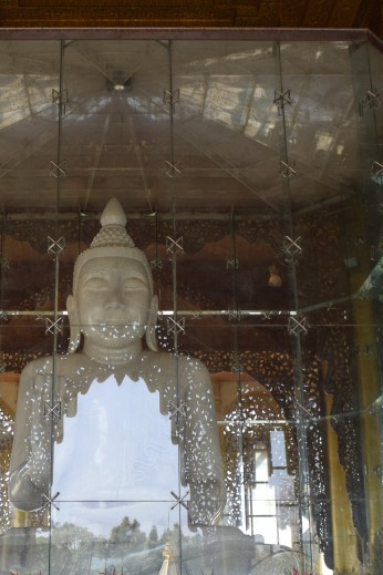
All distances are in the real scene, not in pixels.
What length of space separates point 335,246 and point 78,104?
2371mm

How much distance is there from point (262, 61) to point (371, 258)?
184cm

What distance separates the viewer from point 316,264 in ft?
24.5

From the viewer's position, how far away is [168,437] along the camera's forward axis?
7073 millimetres

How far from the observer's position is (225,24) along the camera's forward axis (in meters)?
8.92

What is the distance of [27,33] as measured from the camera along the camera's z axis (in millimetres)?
7604

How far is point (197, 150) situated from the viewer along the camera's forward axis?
779cm

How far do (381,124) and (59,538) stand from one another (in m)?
4.05

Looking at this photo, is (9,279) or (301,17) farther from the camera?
(301,17)

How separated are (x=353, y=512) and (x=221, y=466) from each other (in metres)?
1.03

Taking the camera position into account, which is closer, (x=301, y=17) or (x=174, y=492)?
(x=174, y=492)

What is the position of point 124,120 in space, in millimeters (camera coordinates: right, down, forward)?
(-553, -1367, 7803)

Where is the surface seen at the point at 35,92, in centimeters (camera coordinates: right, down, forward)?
(-126, -158, 767)

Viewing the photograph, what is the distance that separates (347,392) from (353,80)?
2.52 metres

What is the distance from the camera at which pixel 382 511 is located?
6.68 meters

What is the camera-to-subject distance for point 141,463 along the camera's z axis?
22.8ft

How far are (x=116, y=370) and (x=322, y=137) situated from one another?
2.51 metres

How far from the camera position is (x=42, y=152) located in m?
7.61

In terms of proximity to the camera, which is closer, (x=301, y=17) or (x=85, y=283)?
(x=85, y=283)

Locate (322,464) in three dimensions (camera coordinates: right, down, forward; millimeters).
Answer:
(978, 1324, 7043)

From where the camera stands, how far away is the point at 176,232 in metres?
7.55
